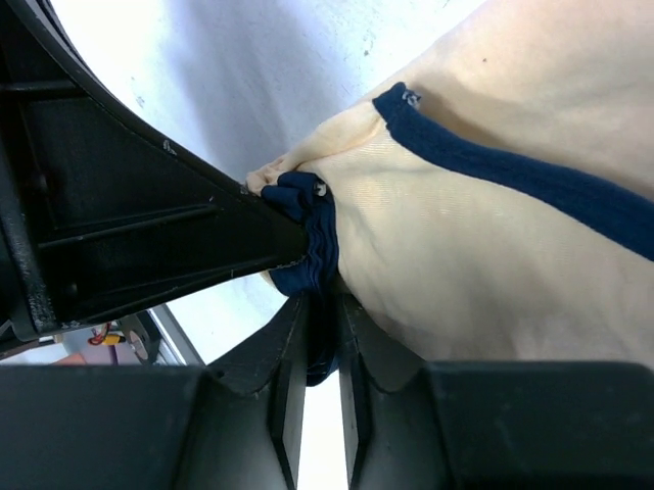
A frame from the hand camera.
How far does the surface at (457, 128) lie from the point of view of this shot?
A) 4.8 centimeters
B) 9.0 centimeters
B)
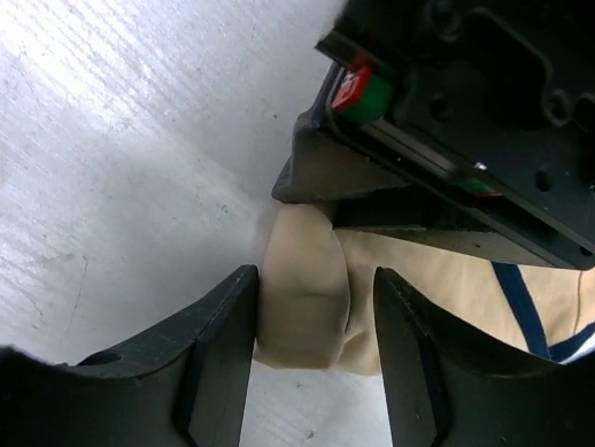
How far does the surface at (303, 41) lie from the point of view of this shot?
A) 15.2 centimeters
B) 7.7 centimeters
A)
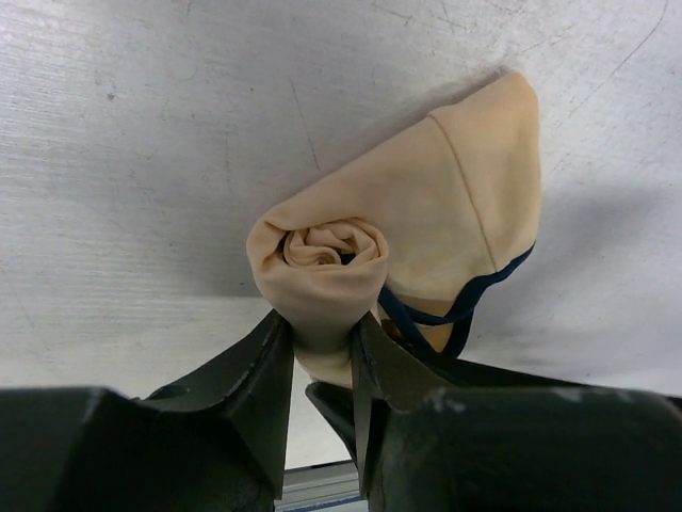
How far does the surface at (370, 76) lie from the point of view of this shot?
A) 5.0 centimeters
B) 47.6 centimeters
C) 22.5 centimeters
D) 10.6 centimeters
D)
